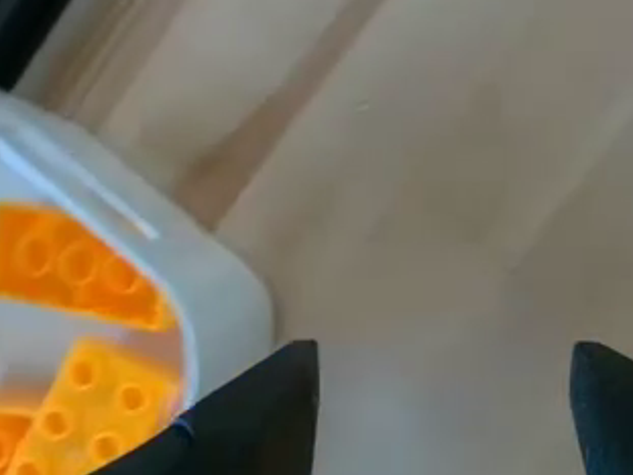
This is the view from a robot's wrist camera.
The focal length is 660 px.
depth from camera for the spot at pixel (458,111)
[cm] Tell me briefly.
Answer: It's about 21.2 cm away.
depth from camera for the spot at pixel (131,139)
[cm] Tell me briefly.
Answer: It's about 24.5 cm away.
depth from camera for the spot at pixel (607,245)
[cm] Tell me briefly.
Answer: It's about 19.9 cm away.
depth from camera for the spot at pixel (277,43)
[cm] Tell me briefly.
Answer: It's about 23.0 cm away.
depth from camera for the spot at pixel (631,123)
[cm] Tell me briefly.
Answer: It's about 19.7 cm away.
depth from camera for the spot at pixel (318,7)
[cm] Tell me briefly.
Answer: It's about 22.6 cm away.
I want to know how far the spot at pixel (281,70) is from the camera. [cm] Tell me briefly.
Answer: The spot at pixel (281,70) sits about 22.9 cm away.
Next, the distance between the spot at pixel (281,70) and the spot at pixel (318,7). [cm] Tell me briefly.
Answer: The distance is about 2.4 cm.
